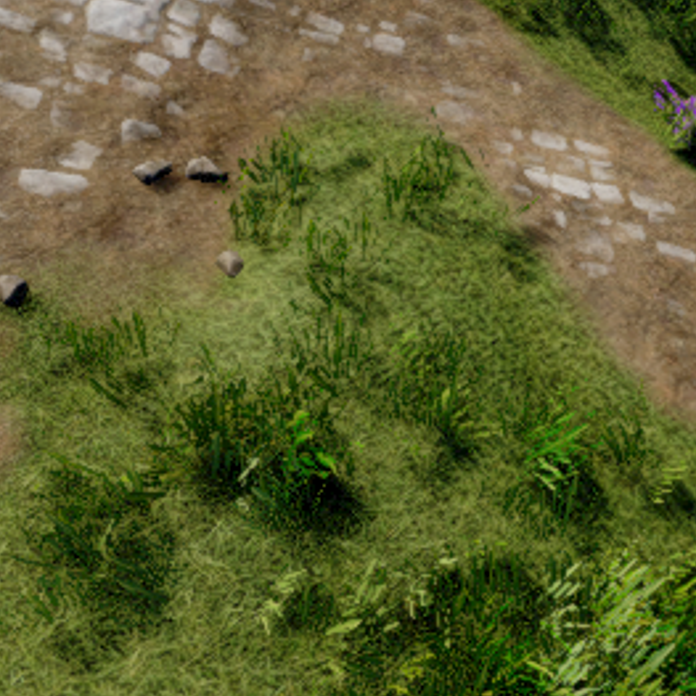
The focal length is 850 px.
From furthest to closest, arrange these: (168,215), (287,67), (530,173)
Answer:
(287,67), (530,173), (168,215)

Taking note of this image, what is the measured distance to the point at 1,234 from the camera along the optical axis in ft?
19.5

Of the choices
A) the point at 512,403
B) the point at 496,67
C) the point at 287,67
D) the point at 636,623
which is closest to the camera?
the point at 636,623

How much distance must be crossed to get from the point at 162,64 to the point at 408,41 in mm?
2214

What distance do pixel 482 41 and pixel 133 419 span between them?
5.02 metres

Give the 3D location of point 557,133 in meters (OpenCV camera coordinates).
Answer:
(1.89, -1.93, 7.32)

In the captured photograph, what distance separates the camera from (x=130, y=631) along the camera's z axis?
4596 millimetres

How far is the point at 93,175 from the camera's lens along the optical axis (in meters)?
6.37

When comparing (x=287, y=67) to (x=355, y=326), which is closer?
(x=355, y=326)

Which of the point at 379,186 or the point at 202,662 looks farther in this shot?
the point at 379,186

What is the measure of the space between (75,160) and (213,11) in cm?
191

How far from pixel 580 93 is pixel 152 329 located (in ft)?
15.2

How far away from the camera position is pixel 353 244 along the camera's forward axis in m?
5.97

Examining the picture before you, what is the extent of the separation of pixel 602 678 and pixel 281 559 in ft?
5.94

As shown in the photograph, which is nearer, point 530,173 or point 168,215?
point 168,215

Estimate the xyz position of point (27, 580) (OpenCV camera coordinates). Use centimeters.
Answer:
(-141, 107, 433)

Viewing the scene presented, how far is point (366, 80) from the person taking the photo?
7.35 meters

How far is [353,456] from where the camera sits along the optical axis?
16.5 feet

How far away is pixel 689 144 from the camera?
723 cm

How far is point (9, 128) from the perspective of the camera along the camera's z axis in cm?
640

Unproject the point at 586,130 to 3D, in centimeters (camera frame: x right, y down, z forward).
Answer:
(219, -199, 741)

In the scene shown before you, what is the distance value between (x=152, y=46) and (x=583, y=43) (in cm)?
422

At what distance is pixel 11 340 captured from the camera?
5577 mm
